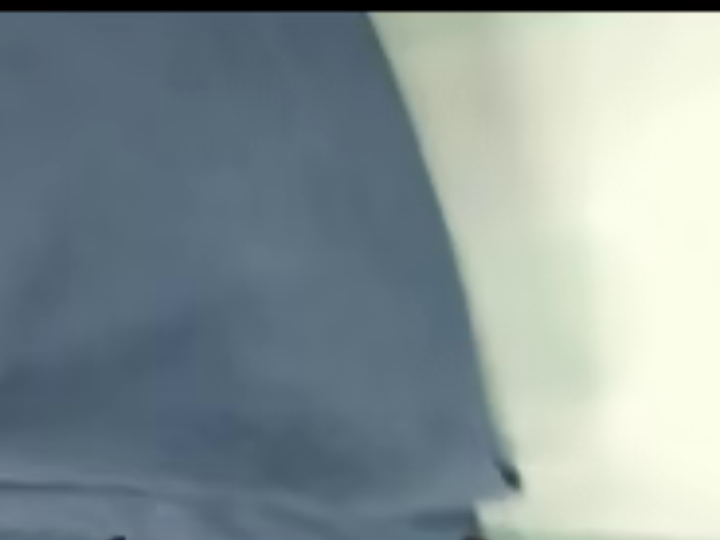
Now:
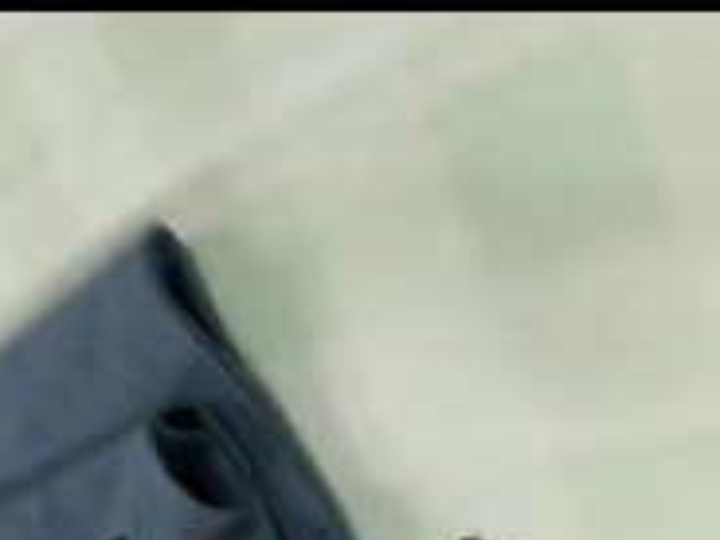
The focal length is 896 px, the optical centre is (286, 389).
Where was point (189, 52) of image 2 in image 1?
out of view
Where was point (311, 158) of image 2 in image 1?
out of view
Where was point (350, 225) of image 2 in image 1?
out of view
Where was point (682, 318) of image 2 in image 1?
out of view
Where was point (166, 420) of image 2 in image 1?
moved
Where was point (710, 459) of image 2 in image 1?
out of view
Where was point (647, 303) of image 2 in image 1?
out of view
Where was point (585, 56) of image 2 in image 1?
out of view
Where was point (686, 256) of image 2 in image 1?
out of view
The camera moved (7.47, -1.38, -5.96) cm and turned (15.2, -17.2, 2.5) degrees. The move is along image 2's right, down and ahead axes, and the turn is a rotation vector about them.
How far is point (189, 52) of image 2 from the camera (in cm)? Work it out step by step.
Same point in image 1: out of view, so can't triangulate
Depth: about 22.0 cm
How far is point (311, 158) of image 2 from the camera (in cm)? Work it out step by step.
Same point in image 1: out of view, so can't triangulate
Depth: about 20.9 cm
